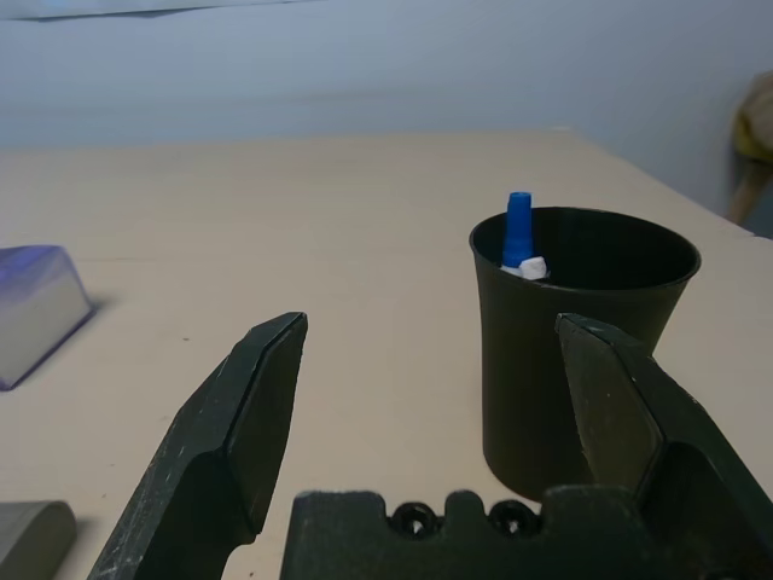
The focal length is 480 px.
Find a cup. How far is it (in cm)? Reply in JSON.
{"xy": [621, 268], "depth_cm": 19.9}
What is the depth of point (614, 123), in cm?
135.5
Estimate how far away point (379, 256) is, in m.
0.45
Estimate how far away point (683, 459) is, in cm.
7.6
